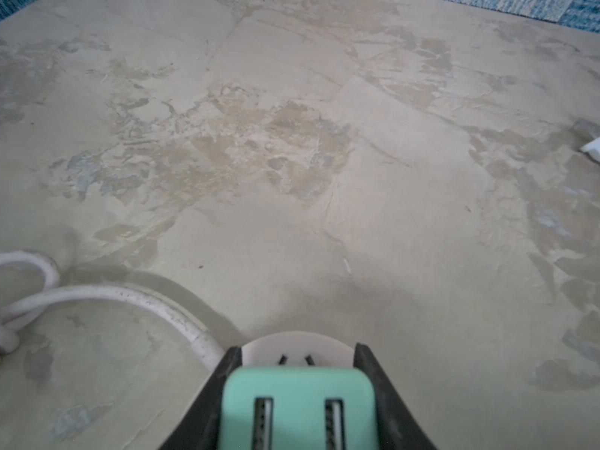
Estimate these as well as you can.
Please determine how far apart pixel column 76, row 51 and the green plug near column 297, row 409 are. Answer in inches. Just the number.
14.4
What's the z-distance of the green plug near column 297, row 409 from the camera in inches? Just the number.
2.6
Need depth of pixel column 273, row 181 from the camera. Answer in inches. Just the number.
7.3
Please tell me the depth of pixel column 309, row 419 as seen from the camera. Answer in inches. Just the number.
2.5
